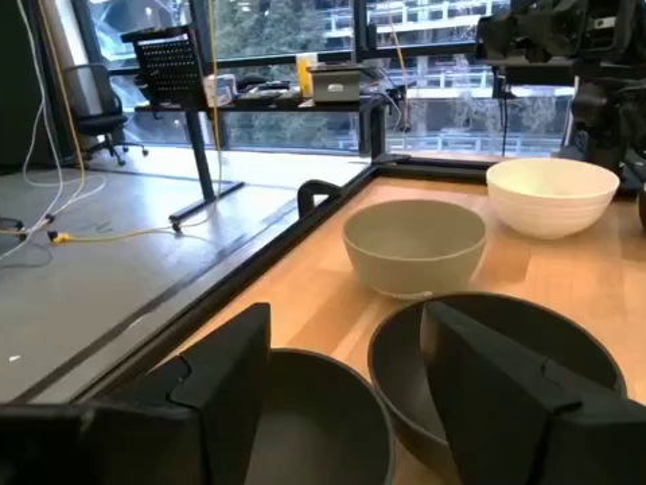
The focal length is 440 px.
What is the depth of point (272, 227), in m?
2.726
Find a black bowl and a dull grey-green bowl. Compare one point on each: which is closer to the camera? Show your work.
Black bowl: at (518, 318), depth: about 34.4 cm
Dull grey-green bowl: at (415, 240), depth: about 52.1 cm
Comparison: 34.4 < 52.1
Closer: black bowl
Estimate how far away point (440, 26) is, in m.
2.946
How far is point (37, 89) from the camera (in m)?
3.653
